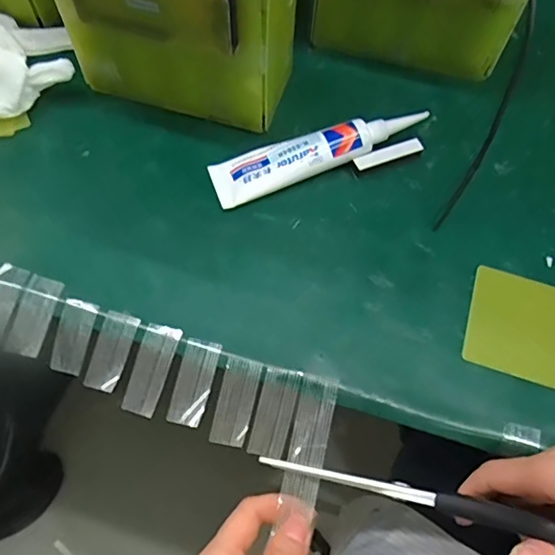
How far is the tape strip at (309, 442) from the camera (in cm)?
29.1
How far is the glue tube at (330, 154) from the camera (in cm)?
34.9
